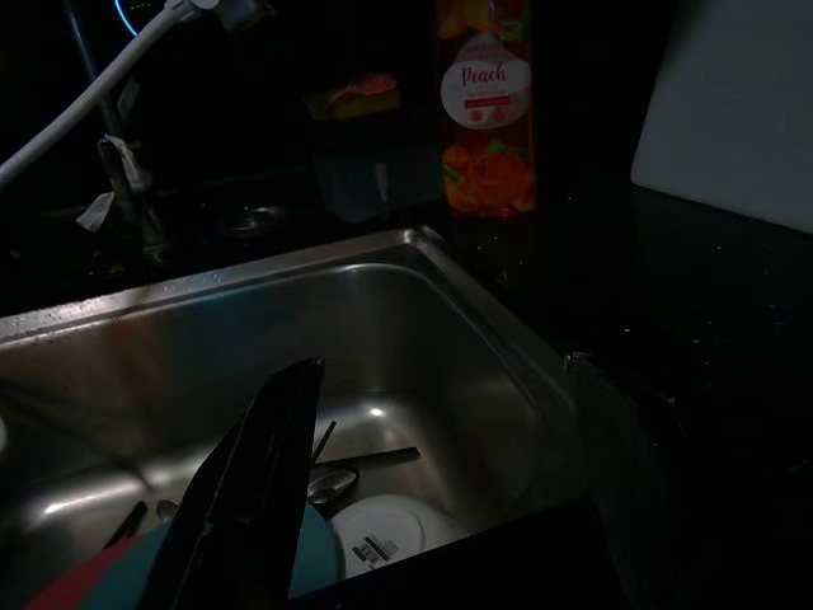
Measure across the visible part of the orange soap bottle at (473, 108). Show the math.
Real span ≈ 7.8 cm
Endpoints: (442, 109), (531, 107)
Span in the image = √((531 − 442)² + (109 − 107)²) = 89 px
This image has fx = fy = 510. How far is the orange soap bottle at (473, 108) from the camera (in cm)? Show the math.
Distance = focal length × real span / span in the image = 510 × 7.8 / 89 = 44.7 cm
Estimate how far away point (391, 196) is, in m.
0.561
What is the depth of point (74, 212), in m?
0.560
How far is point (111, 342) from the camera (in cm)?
50.4
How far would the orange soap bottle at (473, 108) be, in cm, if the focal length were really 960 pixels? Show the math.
Distance = focal length × real span / span in the image = 960 × 7.8 / 89 = 84.1 cm
